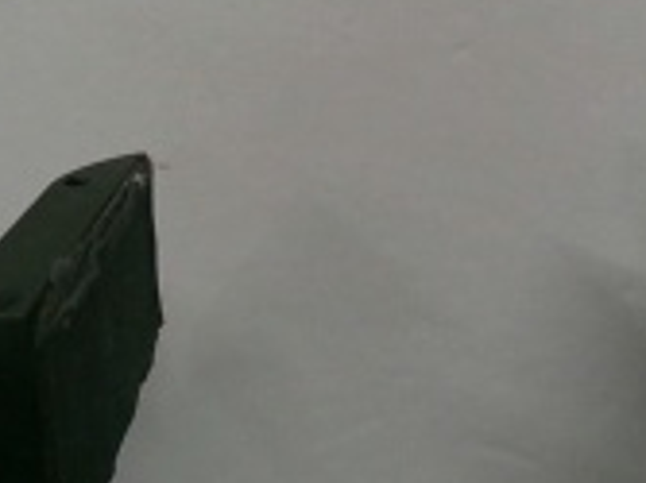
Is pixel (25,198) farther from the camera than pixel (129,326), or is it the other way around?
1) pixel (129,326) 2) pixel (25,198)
2) pixel (25,198)
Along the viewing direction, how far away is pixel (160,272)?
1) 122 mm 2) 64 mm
1) 122 mm
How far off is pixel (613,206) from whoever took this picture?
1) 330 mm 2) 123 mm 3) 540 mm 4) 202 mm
2) 123 mm
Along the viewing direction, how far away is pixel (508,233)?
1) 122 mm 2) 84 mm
1) 122 mm
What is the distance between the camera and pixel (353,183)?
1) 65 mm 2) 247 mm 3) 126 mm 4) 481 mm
3) 126 mm
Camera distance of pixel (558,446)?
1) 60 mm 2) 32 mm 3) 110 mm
3) 110 mm
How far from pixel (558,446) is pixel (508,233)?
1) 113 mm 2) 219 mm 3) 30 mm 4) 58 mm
3) 30 mm
